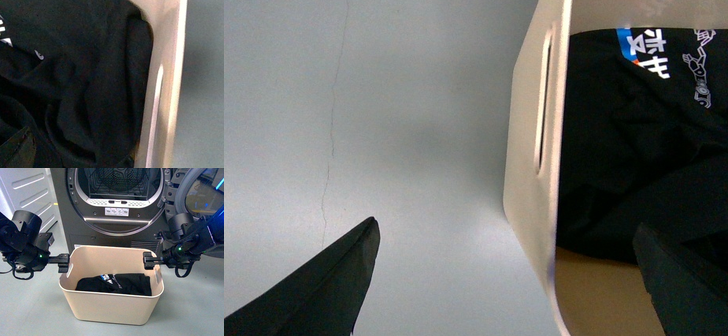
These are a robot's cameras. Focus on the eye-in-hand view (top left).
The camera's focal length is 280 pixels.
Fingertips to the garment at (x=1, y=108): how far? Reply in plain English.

The straight-line distance between the gripper tips and the garment at (x=1, y=108) is 0.21 metres.

